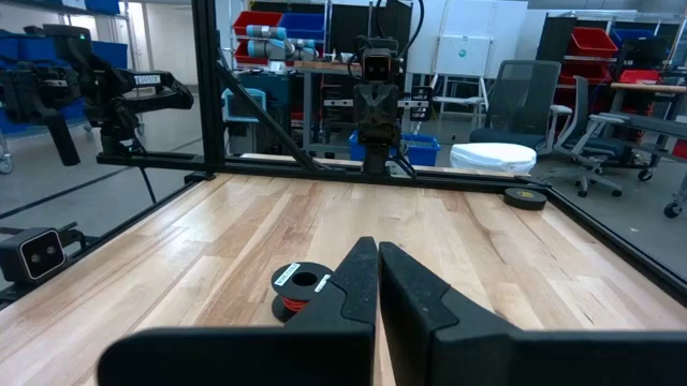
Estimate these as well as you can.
How far would I have to move to get from the spot at pixel 426,235 to the spot at pixel 429,323 in a straight line? Report lengths in centimetres. -> 50
Range to the spot at pixel 426,235? Report lengths in centimetres. -> 54
dist the spot at pixel 551,327 to the spot at pixel 209,128? Report lengths in centimetres. -> 70
How much distance separates the camera from the spot at pixel 227,237? Report lengths in centimetres. -> 50
The spot at pixel 668,85 — depth? Report lengths in centimetres. -> 322
Compute the depth of the spot at pixel 551,327 in camera coordinates. Report lengths in centimetres. -> 36
Distance of the spot at pixel 209,128 from the lens? Report lengths in centimetres. -> 75
